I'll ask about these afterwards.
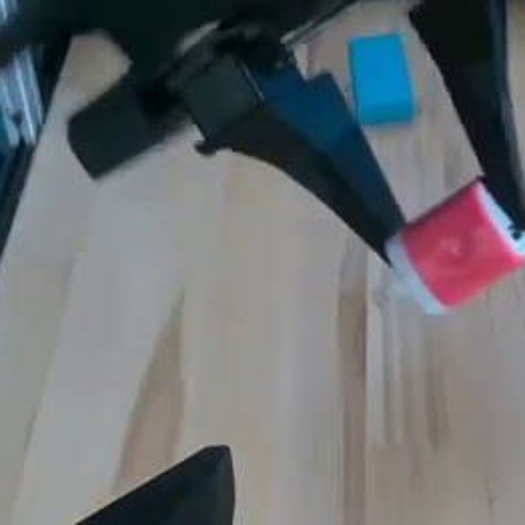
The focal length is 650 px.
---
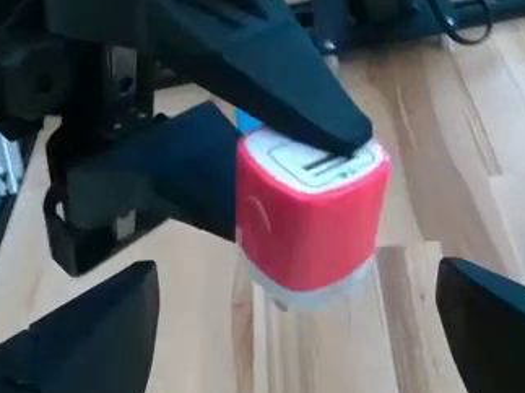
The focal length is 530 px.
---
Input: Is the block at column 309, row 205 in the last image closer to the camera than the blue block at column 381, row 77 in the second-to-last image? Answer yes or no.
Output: Yes
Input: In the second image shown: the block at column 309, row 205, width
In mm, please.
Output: 33
